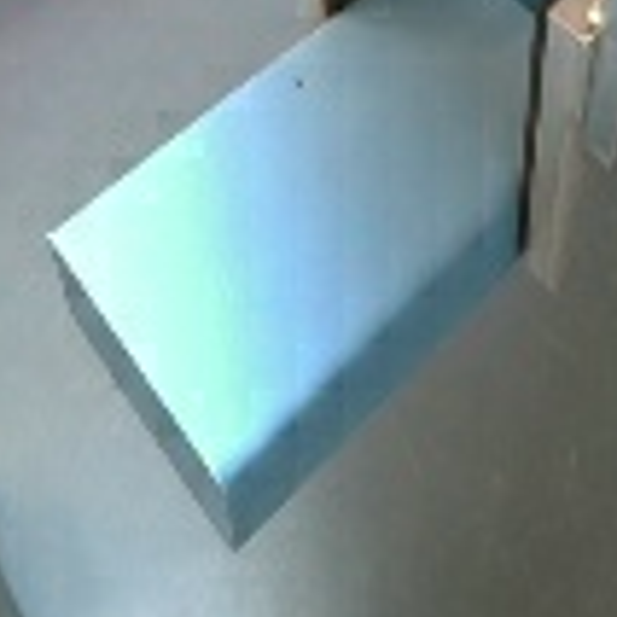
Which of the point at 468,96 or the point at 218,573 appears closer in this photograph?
the point at 468,96

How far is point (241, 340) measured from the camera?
117mm

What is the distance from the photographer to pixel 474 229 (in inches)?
4.91

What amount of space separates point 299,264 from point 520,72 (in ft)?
0.140

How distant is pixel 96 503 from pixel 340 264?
5.22 inches

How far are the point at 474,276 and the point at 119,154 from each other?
0.601 feet

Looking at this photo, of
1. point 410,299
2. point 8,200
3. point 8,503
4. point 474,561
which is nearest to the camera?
point 410,299

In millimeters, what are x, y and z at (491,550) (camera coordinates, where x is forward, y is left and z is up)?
(215, -44, -44)

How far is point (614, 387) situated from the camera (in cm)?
23.1

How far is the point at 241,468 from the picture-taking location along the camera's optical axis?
0.365 ft

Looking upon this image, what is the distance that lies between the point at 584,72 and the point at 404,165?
0.030m

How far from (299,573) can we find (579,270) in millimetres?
100

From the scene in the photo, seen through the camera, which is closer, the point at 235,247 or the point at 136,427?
the point at 235,247

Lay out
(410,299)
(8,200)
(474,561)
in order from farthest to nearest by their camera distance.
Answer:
(8,200)
(474,561)
(410,299)

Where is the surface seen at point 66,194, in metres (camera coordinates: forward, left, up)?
(0.284, 0.072, 0.026)

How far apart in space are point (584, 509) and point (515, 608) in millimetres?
26

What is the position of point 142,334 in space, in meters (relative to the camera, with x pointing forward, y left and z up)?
(0.118, 0.021, -0.002)

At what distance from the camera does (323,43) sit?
14.0cm

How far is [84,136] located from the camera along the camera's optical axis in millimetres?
294

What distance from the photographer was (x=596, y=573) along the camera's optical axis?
209 millimetres

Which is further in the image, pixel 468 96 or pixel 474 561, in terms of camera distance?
pixel 474 561

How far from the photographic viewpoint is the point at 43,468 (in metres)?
0.240

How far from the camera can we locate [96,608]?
8.72 inches
